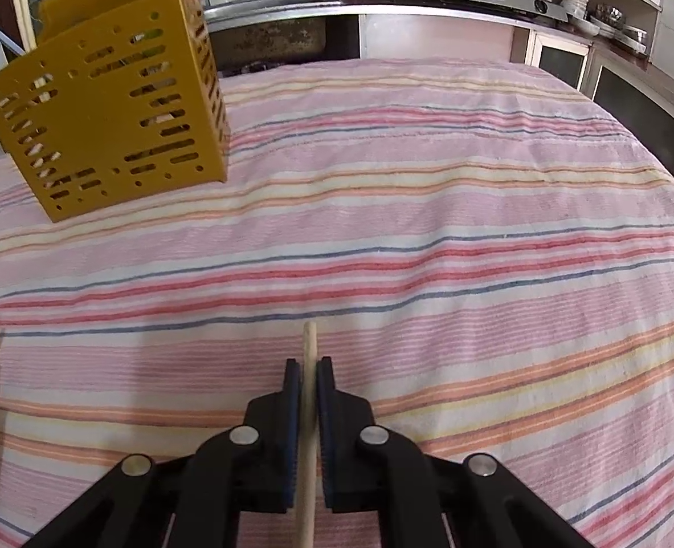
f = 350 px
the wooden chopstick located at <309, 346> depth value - 5.1 inches
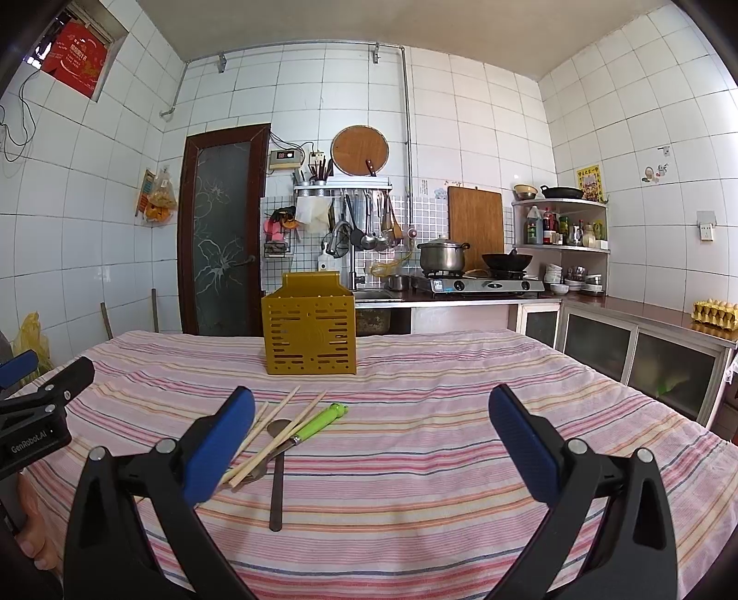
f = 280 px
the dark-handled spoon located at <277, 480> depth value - 8.1 inches
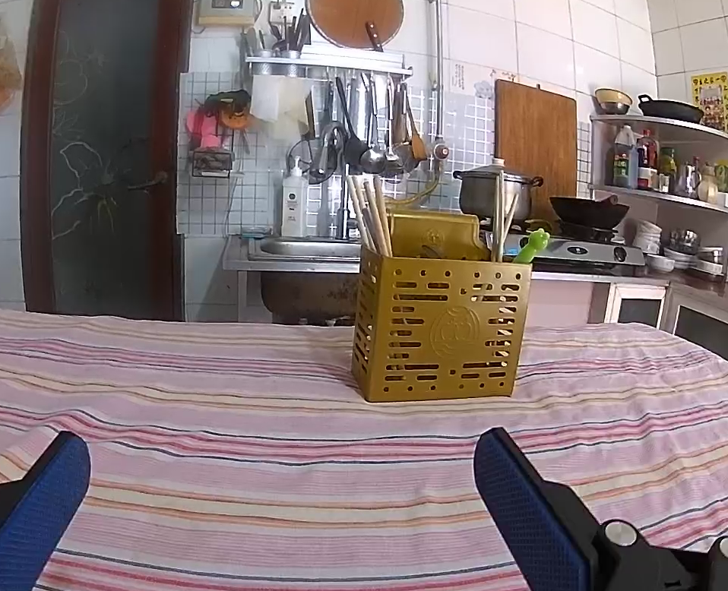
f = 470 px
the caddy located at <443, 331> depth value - 16.4 inches
